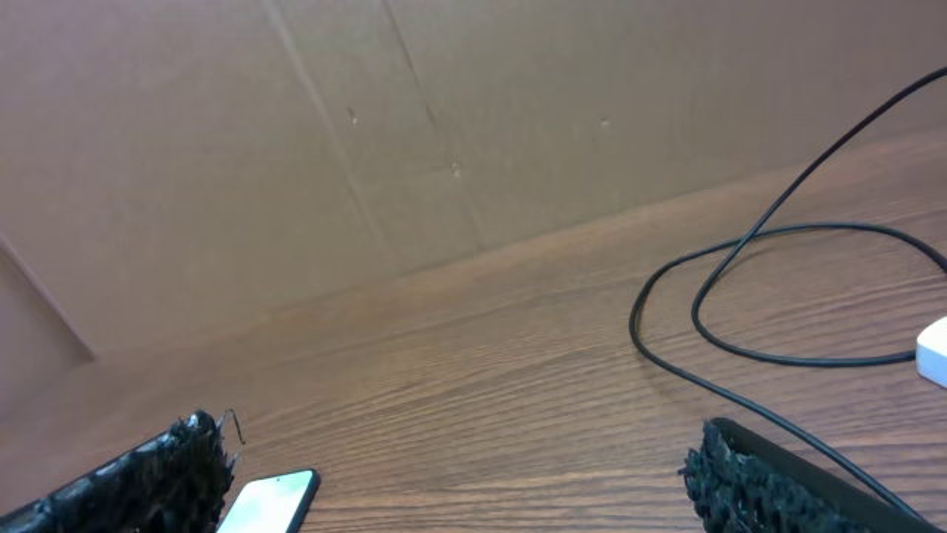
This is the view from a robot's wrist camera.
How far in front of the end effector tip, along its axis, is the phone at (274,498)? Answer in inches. About 7.6 inches
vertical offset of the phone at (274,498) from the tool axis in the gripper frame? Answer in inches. Down: 10.0 inches
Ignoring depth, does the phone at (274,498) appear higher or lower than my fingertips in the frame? Lower
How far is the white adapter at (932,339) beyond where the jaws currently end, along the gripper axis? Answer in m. About 0.151 metres
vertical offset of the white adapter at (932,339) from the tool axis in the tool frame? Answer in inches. Down: 3.0 inches
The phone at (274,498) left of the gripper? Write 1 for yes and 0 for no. 1
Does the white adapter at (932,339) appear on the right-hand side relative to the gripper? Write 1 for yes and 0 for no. 1
